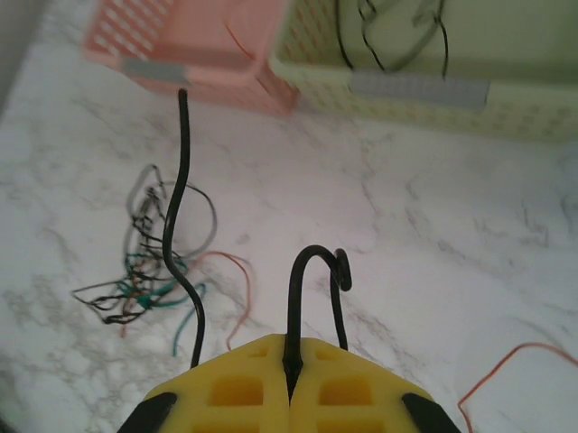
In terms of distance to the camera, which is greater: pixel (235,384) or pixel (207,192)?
Pixel (207,192).
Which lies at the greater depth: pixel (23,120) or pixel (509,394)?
Pixel (23,120).
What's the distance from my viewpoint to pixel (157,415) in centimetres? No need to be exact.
6 cm.
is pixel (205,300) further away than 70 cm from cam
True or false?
False.
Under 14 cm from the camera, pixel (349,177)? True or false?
False.
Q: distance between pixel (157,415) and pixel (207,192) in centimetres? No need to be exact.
31 cm.
